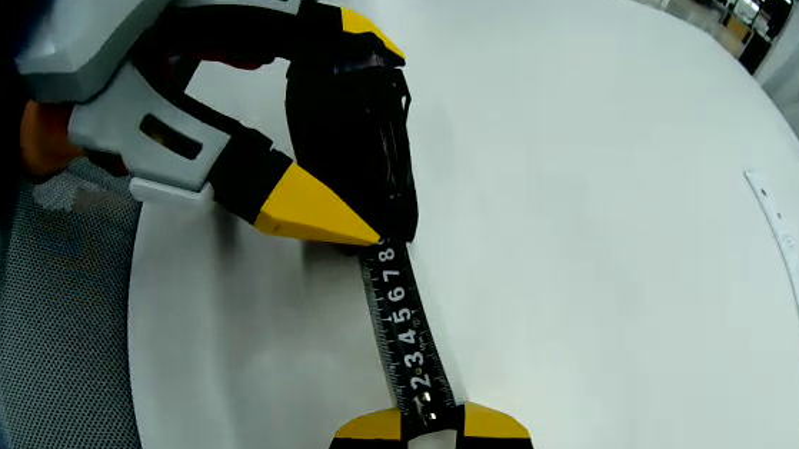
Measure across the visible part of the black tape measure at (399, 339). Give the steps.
Real size ≈ 2.0 cm
Endpoints: (379, 346), (429, 331)
Size in pixels = √((429 − 379)² + (346 − 331)²) = 52 px
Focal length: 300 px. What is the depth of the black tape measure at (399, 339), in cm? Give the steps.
Distance from the camera = focal length × real size / size in pixels = 300 × 2.0 / 52 = 11.5 cm
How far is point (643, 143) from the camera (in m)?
0.186
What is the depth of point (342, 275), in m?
0.148
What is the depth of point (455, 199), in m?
0.163
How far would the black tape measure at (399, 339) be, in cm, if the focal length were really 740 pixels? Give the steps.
Distance from the camera = focal length × real size / size in pixels = 740 × 2.0 / 52 = 28.5 cm
